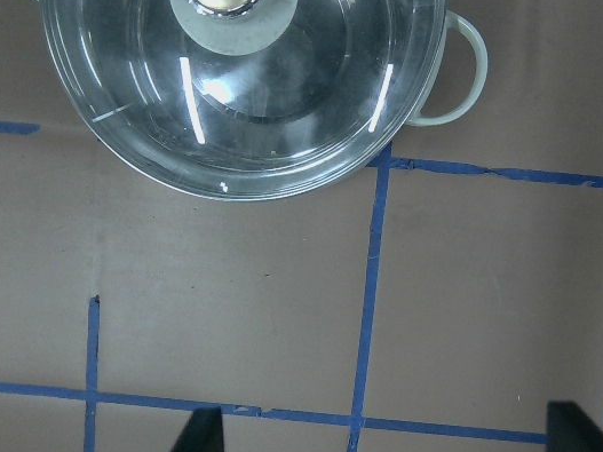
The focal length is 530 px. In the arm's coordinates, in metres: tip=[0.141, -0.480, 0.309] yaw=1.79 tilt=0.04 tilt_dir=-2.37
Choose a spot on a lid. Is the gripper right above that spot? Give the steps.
Lid: pixel (244, 74)
Where the gripper would land: (364, 268)
Error right in the image ~ -0.094 m
Error up in the image ~ 0.161 m
Image right, in the arm's axes = (cos(yaw), sin(yaw)) = (cos(1.79), sin(1.79)) = (-0.217, 0.976)
Image up, in the arm's axes = (-sin(yaw), cos(yaw)) = (-0.976, -0.217)
Move = error right * image right + error up * image up = -0.094 * (-0.217, 0.976) + 0.161 * (-0.976, -0.217) = (-0.137, -0.127) m
New position = tip + move = (0.141, -0.480) + (-0.137, -0.127) = (0.004, -0.607) m
Length of the move = sqrt((-0.137)**2 + (-0.127)**2) = 0.187 m
Lined up (within 0.02 m)? 0.187 >= 0.02, so no
